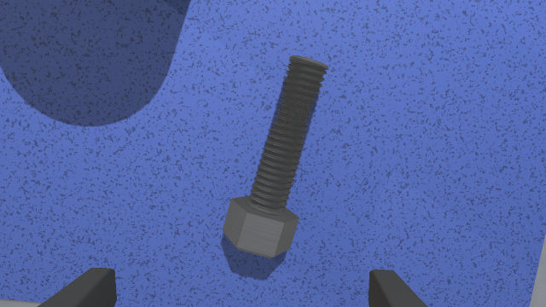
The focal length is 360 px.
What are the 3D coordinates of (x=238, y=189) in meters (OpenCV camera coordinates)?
(-0.019, 0.020, 0.198)

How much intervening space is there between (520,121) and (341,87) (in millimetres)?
99

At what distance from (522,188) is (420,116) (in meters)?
0.07

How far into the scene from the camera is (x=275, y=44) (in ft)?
0.61

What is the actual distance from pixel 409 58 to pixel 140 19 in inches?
5.51

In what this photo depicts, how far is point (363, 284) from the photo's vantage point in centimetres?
20.7

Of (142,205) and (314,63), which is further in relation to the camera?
(142,205)

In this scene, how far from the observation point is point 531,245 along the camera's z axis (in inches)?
8.09

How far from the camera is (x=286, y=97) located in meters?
0.17

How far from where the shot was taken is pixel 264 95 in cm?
19.1

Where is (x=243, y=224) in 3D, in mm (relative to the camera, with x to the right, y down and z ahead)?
(-14, 33, 168)

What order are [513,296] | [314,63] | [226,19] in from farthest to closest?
[513,296] → [226,19] → [314,63]

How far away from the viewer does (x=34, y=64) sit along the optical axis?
0.611ft

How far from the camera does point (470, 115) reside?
0.20 meters

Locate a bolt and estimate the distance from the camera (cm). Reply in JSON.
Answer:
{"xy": [265, 206], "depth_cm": 17.6}

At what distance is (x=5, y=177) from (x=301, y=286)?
0.17 meters

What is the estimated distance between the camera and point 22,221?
0.20 meters

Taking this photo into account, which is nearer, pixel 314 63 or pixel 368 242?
pixel 314 63
